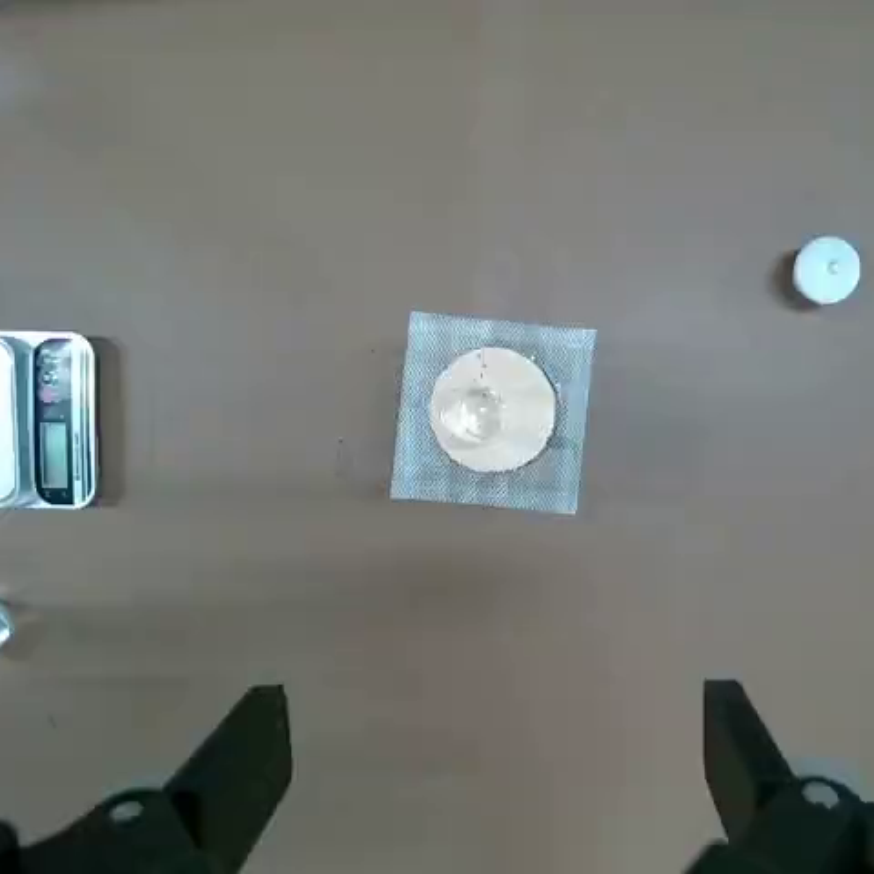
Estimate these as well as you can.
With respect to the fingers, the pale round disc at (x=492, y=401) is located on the left.
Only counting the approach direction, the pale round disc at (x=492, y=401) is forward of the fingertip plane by 316 mm.
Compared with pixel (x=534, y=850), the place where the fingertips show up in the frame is higher.
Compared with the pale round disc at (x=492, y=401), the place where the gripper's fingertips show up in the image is lower.
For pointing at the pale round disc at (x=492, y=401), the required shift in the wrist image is up.
